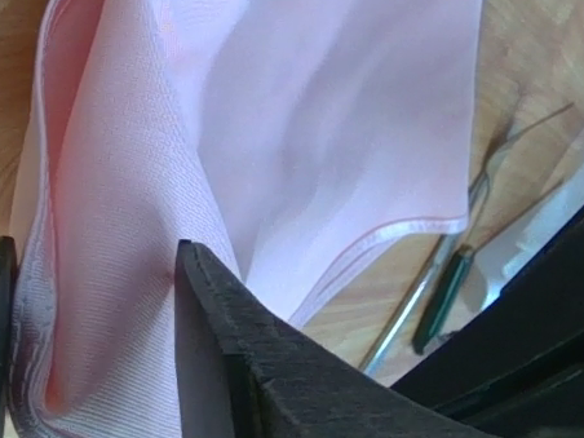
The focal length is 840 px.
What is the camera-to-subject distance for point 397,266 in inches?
18.57

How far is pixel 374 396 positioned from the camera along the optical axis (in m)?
0.09

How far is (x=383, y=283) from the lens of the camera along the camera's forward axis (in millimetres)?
465

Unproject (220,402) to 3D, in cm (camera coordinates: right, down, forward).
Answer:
(-0.9, 2.1, 9.9)

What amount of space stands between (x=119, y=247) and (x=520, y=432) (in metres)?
0.12

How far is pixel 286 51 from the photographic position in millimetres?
254

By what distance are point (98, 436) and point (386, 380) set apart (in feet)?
1.49

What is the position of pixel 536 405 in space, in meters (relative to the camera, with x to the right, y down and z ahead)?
(0.056, 0.044, 0.223)

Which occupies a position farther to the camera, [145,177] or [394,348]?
[394,348]

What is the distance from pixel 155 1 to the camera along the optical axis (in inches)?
7.02

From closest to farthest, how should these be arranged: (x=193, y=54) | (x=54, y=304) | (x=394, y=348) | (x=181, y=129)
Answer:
(x=54, y=304) < (x=181, y=129) < (x=193, y=54) < (x=394, y=348)

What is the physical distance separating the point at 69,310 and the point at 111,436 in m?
0.02

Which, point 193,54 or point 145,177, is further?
point 193,54

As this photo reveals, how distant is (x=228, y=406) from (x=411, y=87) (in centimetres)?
25.3

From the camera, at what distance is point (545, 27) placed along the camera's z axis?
18.09 inches

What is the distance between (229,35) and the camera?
22.0 centimetres

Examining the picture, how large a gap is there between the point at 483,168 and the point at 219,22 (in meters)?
0.32

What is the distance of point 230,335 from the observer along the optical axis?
103 mm

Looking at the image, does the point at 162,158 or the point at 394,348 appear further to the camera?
the point at 394,348

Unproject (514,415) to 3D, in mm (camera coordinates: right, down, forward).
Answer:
(52, 47, 224)

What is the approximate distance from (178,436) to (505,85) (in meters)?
0.35

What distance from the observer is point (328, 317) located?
42.4 cm

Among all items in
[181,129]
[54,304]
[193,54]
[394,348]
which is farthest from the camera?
[394,348]
